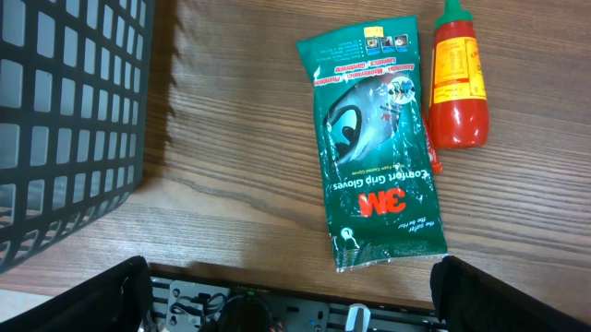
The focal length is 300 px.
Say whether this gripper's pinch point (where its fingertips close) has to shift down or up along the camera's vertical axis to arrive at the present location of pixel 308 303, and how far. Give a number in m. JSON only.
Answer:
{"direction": "down", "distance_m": 0.134}

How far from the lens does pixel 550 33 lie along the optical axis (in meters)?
0.37

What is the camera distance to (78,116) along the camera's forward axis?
23.6cm

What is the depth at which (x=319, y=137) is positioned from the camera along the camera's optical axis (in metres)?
0.36

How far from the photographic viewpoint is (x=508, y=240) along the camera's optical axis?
38.6cm

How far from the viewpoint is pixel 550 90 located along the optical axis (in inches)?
14.74

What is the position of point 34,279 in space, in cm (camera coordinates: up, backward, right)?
(-15.2, -39.7, -35.1)

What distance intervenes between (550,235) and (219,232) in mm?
431

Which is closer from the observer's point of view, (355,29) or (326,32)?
(355,29)

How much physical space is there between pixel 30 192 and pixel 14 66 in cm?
8.0

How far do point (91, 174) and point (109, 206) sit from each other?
5.4 cm

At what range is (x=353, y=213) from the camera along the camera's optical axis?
0.37 m

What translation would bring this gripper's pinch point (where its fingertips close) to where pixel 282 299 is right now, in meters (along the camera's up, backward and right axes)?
(-0.129, -0.269, -0.017)

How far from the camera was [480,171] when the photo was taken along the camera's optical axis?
38.2cm

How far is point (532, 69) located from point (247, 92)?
360 mm

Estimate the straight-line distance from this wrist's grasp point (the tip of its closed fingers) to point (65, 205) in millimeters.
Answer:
227

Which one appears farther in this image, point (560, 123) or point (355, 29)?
point (560, 123)

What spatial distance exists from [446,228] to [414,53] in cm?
22.2

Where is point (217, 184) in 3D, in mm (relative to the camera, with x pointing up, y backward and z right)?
(-24, -387, -102)

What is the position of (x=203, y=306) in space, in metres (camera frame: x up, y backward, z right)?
(-0.174, -0.370, -0.116)

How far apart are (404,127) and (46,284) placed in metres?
0.51

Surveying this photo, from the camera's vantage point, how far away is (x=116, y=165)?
304mm

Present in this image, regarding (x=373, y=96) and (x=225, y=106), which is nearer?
(x=373, y=96)

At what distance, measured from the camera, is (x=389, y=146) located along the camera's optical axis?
1.173 feet

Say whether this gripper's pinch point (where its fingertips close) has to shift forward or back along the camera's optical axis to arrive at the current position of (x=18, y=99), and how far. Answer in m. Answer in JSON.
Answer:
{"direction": "forward", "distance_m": 0.084}
